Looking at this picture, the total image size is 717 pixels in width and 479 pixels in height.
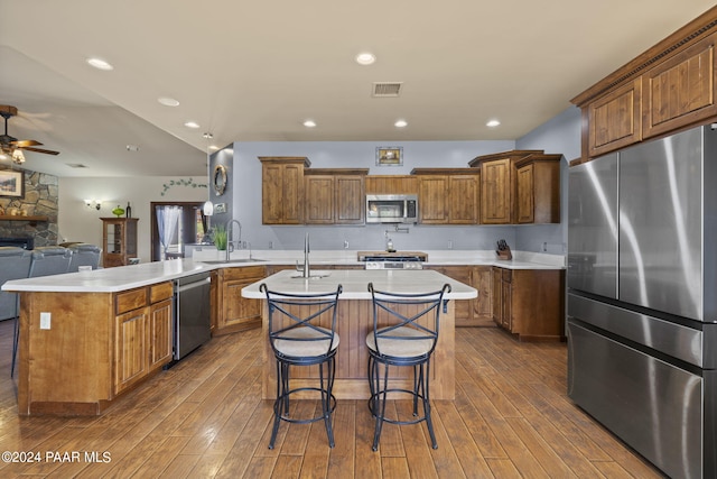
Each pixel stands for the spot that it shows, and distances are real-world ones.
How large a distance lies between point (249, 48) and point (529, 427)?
340 centimetres

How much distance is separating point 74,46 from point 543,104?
177 inches

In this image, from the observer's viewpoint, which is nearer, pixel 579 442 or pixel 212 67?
pixel 579 442

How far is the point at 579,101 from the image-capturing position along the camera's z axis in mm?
2516

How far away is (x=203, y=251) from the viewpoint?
4.94 m

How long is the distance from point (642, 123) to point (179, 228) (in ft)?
31.7

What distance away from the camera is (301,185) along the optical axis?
5000 mm

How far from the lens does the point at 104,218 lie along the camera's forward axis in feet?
28.5

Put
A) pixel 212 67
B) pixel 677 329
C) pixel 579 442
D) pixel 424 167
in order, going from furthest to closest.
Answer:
pixel 424 167 > pixel 212 67 > pixel 579 442 > pixel 677 329

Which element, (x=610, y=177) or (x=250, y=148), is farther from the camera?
(x=250, y=148)

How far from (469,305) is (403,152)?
2.53 meters

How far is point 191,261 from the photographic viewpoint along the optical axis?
4293mm

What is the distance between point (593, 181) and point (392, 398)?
6.78ft

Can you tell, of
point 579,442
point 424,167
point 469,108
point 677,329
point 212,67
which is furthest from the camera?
point 424,167

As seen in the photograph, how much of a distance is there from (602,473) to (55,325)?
11.3ft

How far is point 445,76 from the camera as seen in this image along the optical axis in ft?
10.4

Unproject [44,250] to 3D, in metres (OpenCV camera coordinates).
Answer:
(-4.35, 0.16, 4.73)

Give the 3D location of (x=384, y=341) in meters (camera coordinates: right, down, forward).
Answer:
(0.16, 0.63, 2.10)

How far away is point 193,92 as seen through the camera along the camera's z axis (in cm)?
352

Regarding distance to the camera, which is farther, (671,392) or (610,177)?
(610,177)

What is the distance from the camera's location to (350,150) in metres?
5.40

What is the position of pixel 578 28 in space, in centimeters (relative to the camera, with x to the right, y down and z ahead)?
(156, -149, 241)

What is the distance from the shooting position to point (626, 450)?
6.48 ft
